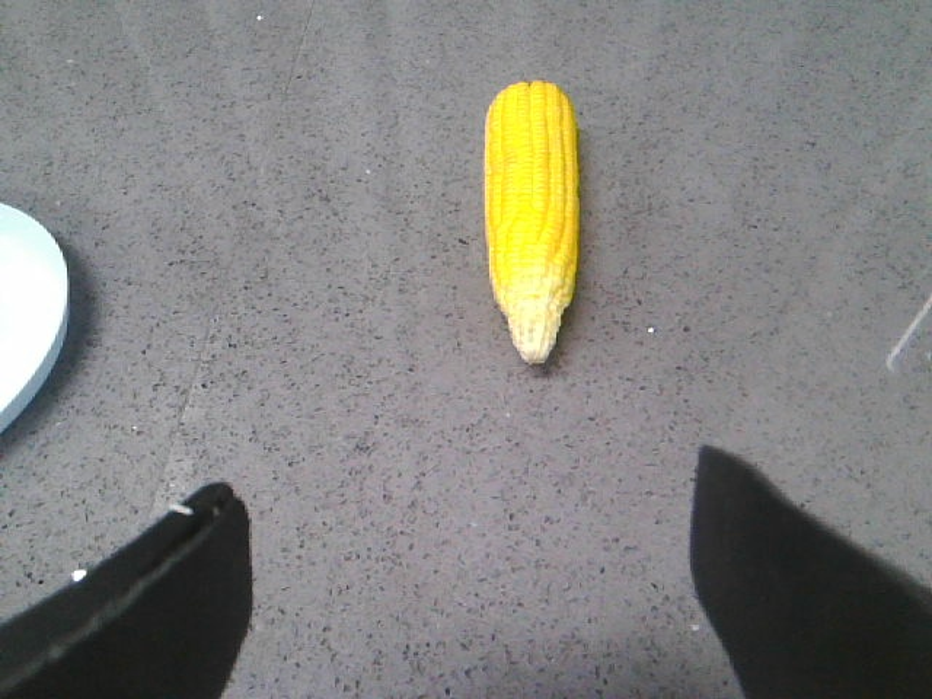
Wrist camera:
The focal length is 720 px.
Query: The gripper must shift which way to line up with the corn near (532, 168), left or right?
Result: Pretty sure it's right.
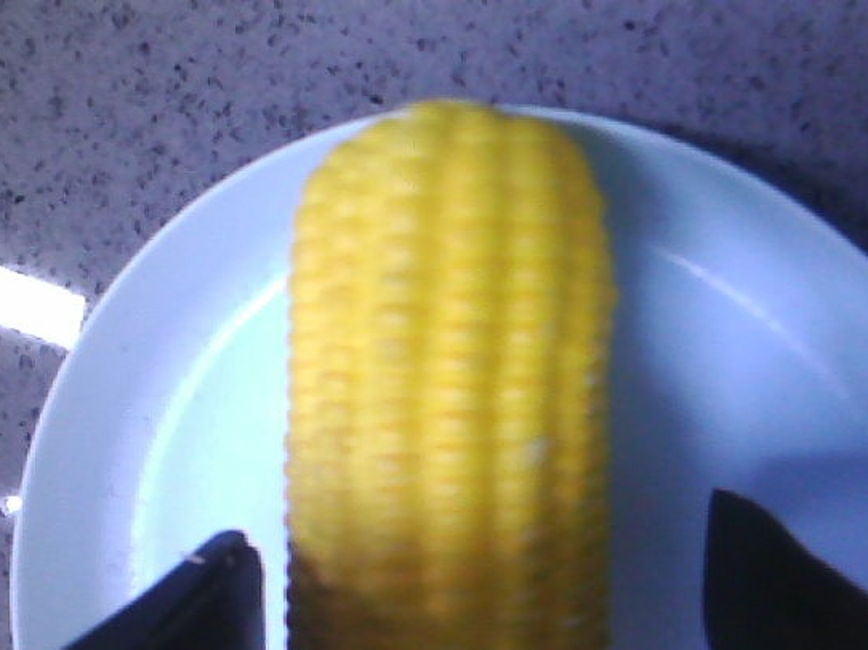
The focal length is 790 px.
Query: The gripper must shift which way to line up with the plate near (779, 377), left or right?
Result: Pretty sure it's right.
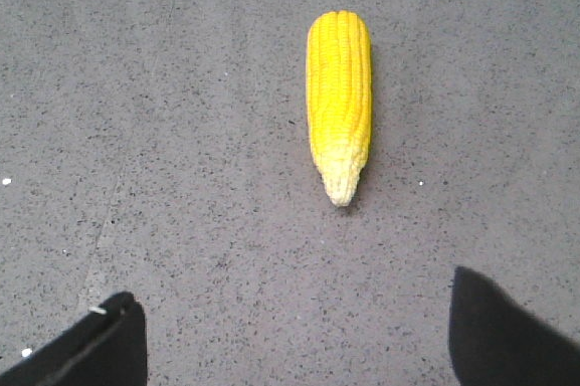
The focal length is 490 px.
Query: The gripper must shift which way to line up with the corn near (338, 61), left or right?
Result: Pretty sure it's right.
